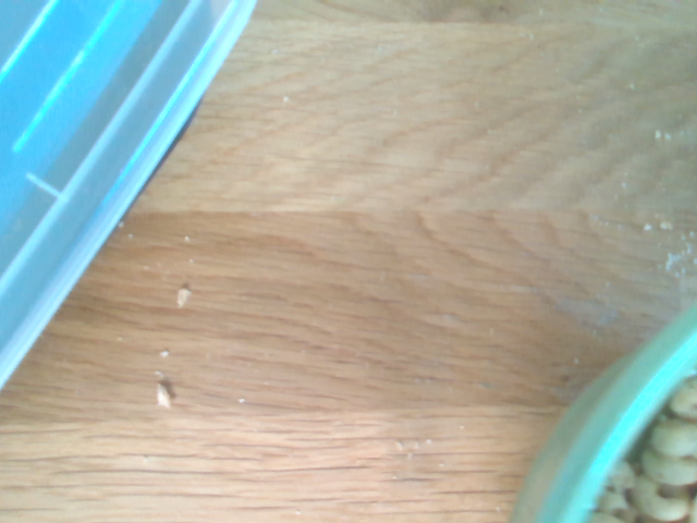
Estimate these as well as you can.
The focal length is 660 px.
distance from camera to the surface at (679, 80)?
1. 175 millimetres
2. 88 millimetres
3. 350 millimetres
1
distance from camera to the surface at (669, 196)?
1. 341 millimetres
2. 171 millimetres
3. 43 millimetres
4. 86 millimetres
2
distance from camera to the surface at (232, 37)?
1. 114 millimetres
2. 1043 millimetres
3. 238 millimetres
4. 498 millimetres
1
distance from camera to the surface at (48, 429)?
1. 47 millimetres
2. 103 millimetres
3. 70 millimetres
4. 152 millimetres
4
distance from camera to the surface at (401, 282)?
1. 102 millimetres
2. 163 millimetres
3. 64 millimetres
2
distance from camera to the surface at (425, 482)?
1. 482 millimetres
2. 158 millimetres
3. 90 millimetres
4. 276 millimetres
2
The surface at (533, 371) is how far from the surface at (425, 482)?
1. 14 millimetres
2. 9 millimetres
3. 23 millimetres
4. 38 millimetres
4
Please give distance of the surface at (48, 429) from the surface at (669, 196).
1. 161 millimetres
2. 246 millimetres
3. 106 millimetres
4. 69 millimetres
1
